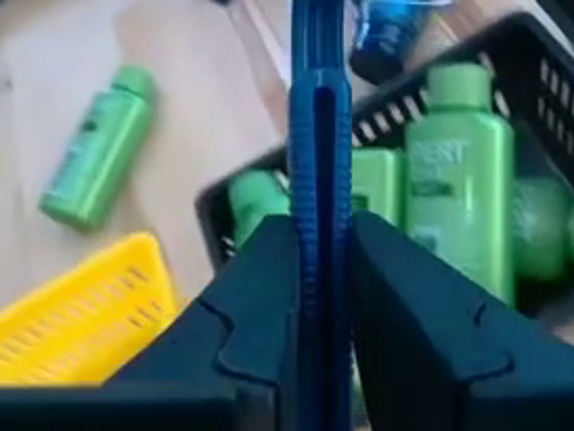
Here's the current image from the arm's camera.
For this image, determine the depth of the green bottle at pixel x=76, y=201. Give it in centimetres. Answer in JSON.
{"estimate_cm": 36.0}
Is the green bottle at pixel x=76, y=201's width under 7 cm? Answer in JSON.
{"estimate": true}
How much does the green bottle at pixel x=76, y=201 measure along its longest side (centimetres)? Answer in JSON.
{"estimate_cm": 9.9}
